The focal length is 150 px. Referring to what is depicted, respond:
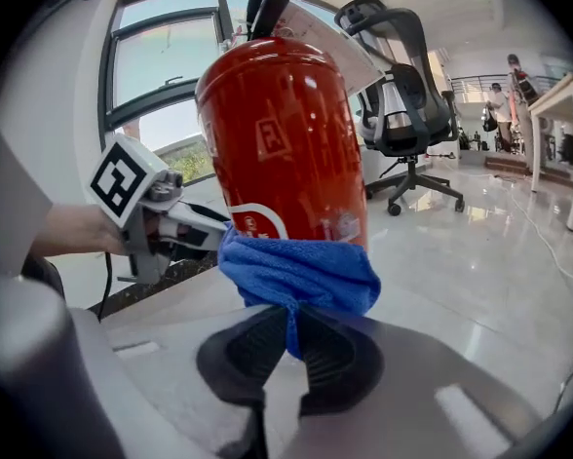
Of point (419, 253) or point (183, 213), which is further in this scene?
point (419, 253)

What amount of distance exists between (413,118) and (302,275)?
78.6 centimetres

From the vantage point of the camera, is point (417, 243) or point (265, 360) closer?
point (265, 360)

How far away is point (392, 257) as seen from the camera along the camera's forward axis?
1.326ft

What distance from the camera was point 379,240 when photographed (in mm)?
509

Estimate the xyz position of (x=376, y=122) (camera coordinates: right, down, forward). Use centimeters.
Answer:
(46.3, -56.2, 58.6)

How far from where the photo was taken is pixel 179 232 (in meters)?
0.132

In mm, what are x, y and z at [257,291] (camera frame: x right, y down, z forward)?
(-21, 45, 100)

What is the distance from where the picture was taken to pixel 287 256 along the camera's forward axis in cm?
10.2

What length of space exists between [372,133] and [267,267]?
844mm

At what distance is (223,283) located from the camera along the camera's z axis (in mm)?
534

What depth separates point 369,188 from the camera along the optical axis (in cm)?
96.0

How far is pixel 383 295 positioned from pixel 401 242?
0.868 ft

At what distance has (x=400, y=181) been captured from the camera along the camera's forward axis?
0.766m

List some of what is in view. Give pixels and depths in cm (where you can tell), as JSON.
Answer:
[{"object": "cloth", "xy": [297, 268], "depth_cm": 10.1}, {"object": "office chair", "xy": [405, 67]}]

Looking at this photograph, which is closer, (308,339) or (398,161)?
(308,339)

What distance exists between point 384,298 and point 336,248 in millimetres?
317

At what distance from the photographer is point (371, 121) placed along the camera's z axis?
60.9cm
